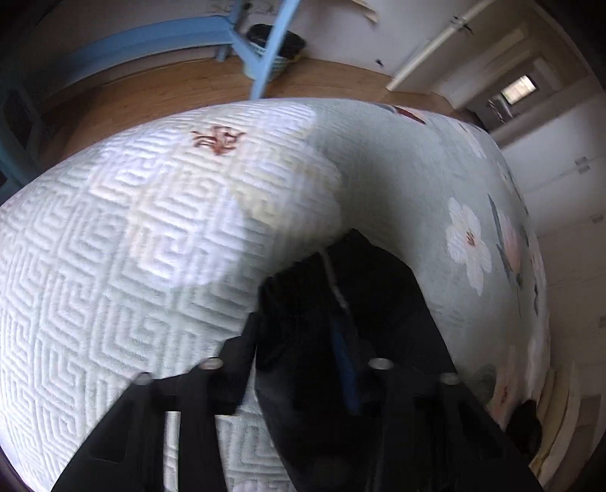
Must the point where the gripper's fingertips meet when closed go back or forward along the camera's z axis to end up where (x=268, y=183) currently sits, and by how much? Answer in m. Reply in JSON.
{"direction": "forward", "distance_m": 0.029}

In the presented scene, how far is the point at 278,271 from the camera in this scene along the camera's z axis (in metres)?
0.147

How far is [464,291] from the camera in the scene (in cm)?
22.8

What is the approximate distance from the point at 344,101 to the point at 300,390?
0.288m

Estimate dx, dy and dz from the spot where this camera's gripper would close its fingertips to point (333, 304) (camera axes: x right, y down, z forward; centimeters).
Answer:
(1.9, -0.7, 0.1)

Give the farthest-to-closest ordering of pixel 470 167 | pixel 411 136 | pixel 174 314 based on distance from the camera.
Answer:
pixel 470 167 > pixel 411 136 > pixel 174 314

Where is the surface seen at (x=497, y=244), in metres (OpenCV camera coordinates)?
(0.355, -0.021, 0.315)

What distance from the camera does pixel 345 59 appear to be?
1296mm

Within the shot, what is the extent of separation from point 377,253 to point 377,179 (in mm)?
88

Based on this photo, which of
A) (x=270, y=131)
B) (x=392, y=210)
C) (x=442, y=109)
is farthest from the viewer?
(x=442, y=109)

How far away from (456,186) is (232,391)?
36.9 cm

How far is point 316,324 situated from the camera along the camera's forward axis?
12.4cm

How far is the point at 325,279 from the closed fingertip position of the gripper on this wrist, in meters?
0.027

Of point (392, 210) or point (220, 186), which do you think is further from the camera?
point (392, 210)

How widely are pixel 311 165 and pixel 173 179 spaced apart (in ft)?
0.348

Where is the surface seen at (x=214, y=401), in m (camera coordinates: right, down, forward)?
(-0.028, 0.047, 0.062)

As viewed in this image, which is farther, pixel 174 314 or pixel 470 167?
pixel 470 167

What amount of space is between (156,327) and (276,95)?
1.171m

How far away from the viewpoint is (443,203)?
0.250 meters

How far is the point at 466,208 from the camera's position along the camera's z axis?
281 millimetres

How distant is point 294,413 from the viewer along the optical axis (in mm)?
101

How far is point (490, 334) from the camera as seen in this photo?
0.243 metres

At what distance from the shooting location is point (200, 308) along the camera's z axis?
12.2 cm

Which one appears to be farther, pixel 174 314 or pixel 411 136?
pixel 411 136

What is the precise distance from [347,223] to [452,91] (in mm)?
3924

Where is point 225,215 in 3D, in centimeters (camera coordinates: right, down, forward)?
(-4.8, -2.6, 14.2)

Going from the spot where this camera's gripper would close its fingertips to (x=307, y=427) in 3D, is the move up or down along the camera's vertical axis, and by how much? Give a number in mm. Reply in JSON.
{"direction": "down", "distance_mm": 54}
